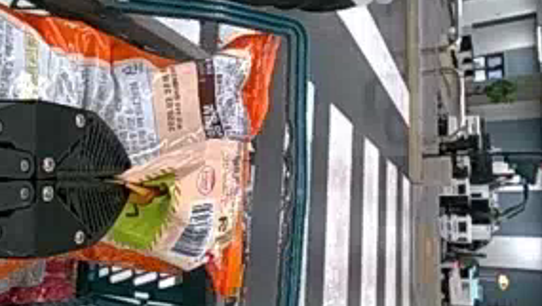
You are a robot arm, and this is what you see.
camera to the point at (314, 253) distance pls Somewhere near 277.5 centimeters.
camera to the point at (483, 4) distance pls Somewhere near 1320.0 centimeters.
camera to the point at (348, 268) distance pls Somewhere near 340.5 centimeters.
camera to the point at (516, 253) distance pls Somewhere near 1296.7 centimeters.
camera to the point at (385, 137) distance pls Somewhere near 479.8 centimeters.
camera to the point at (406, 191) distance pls Somewhere near 573.1 centimeters.
